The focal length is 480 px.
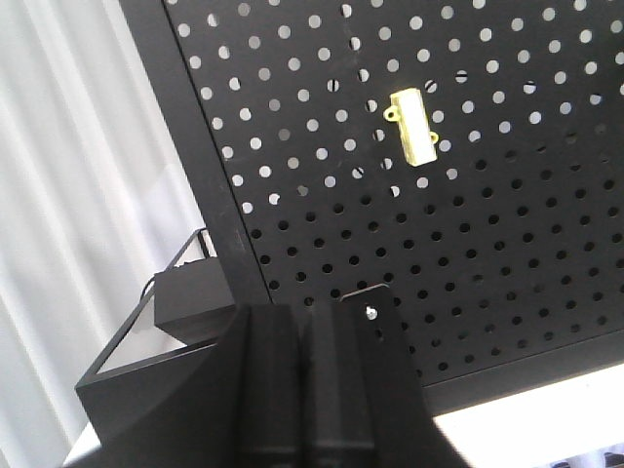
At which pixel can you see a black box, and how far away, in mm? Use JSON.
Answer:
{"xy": [190, 297], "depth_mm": 331}

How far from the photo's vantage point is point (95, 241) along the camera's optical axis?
0.968m

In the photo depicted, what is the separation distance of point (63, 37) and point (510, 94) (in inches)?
33.89

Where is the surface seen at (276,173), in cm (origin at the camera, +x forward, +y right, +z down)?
(25.5, -1.4, -2.1)

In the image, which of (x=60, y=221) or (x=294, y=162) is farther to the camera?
(x=60, y=221)

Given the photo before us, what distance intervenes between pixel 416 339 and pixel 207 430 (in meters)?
0.240

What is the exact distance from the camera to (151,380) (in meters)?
0.315

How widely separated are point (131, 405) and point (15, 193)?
31.11 inches

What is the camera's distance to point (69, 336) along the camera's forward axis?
100.6 cm

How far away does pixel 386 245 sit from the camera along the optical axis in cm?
27.0

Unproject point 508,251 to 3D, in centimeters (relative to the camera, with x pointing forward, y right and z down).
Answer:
(27.3, 11.6, 2.2)

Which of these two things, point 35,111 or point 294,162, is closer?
point 294,162

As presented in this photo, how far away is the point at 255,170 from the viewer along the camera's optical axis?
25.4cm

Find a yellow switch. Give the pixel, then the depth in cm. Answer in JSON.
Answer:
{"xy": [414, 128], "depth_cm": 23.7}

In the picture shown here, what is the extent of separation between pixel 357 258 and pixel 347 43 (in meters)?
0.117

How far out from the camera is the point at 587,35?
0.243 meters

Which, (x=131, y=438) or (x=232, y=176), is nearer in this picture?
(x=131, y=438)

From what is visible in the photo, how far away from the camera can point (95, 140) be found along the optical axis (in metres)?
0.922

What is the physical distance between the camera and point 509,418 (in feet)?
0.903
